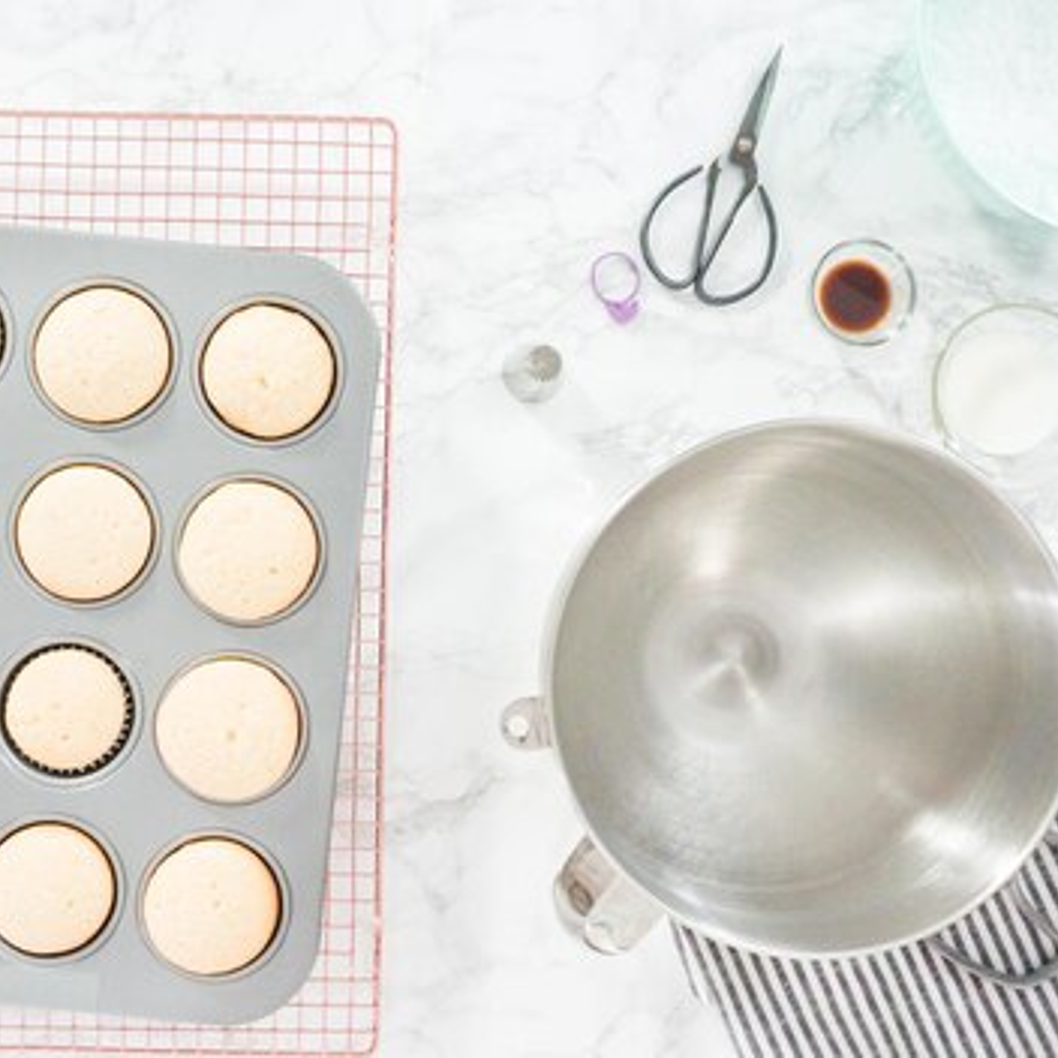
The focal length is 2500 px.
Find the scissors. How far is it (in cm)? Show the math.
Location: (707, 208)
Edges: (695, 296), (782, 49)
Span in the image = sqrt((782 - 695)^2 + (296 - 49)^2) = 262 px
True span ≈ 12.8 cm
Depth = focal length * true span / span in the image = 2500 * 12.8 / 262 = 122.1 cm
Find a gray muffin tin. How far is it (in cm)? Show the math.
Location: (109, 626)
Edges: (37, 1005), (109, 241)
Span in the image = sqrt((109 - 37)^2 + (1005 - 241)^2) = 767 px
True span ≈ 34.4 cm
Depth = focal length * true span / span in the image = 2500 * 34.4 / 767 = 112.1 cm
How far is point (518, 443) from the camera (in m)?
1.24
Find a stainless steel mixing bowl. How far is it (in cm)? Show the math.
Location: (810, 692)
Edges: (563, 891), (1044, 548)
Span in the image = sqrt((1044 - 563)^2 + (891 - 548)^2) = 591 px
True span ≈ 27.1 cm
Depth = focal length * true span / span in the image = 2500 * 27.1 / 591 = 114.6 cm
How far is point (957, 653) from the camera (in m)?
1.13
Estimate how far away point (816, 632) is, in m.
1.18
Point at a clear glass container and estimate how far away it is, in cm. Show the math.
Location: (1020, 395)
Edges: (990, 308), (1050, 482)
Span in the image = sqrt((1050 - 990)^2 + (482 - 308)^2) = 184 px
True span ≈ 9.1 cm
Depth = focal length * true span / span in the image = 2500 * 9.1 / 184 = 123.6 cm
